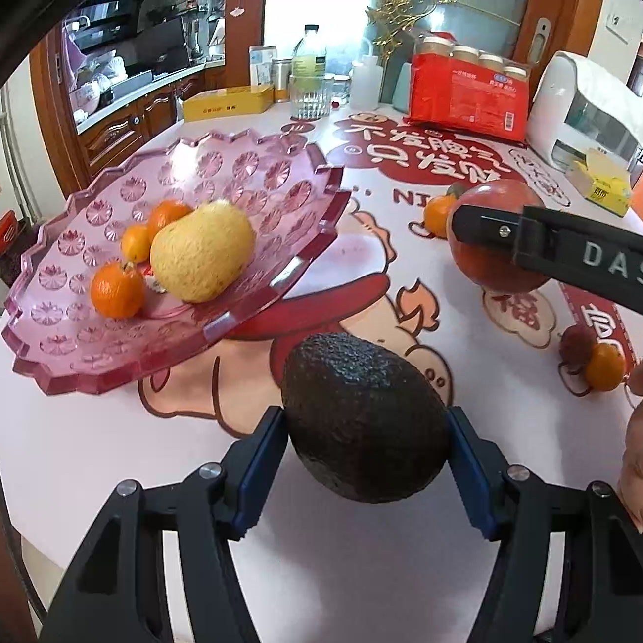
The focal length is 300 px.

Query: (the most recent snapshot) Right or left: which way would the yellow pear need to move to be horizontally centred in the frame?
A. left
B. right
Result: B
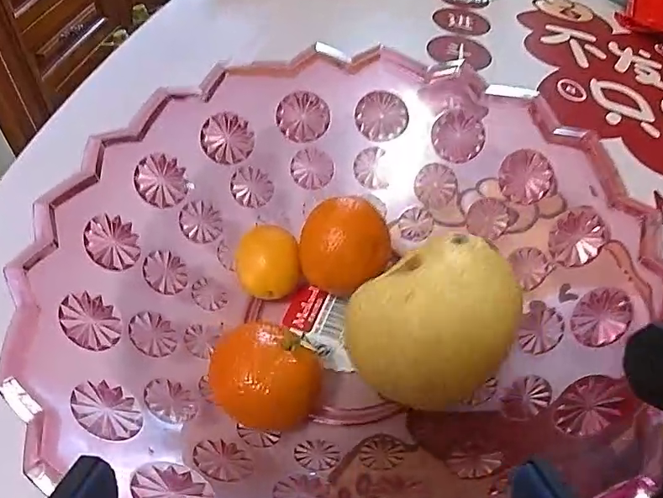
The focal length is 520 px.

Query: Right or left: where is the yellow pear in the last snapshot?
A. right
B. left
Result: A
